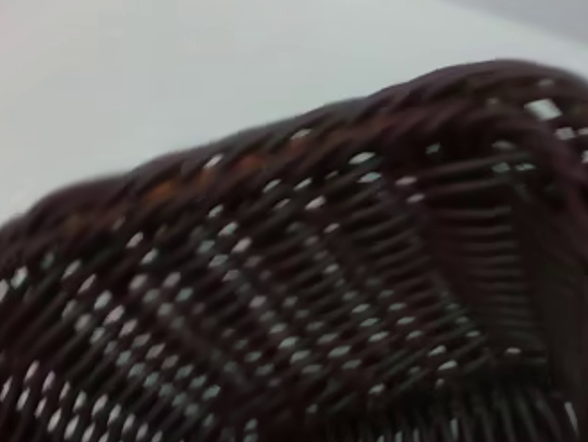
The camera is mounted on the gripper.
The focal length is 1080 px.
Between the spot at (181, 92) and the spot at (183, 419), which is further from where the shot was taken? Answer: Between the spot at (183, 419) and the spot at (181, 92), the one lying at greater depth is the spot at (181, 92).
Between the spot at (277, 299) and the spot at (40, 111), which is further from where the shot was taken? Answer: Between the spot at (40, 111) and the spot at (277, 299), the one lying at greater depth is the spot at (40, 111).
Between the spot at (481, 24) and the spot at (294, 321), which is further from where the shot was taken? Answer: Between the spot at (294, 321) and the spot at (481, 24), the one lying at greater depth is the spot at (481, 24).
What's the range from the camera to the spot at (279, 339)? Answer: The estimated depth of the spot at (279, 339) from the camera is 32.4 centimetres.
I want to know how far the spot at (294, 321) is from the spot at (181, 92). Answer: The distance of the spot at (294, 321) from the spot at (181, 92) is about 19.3 centimetres.
